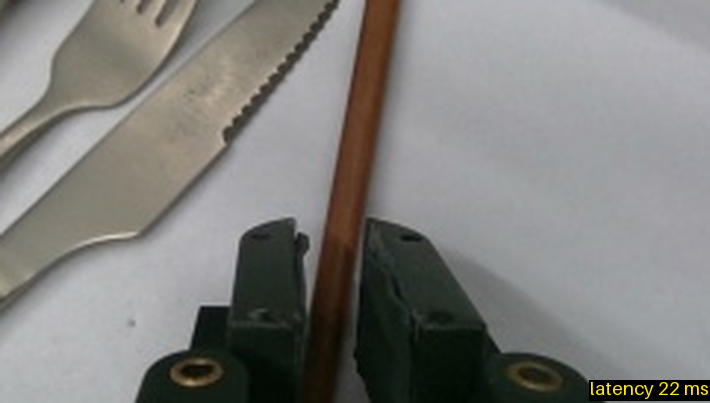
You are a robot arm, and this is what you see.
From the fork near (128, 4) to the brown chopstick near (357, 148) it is 61 millimetres.
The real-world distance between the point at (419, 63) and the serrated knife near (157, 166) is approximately 57 millimetres.
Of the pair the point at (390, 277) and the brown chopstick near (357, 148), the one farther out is the brown chopstick near (357, 148).
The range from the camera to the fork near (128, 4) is 135 millimetres.
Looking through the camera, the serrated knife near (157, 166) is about 122 millimetres away.
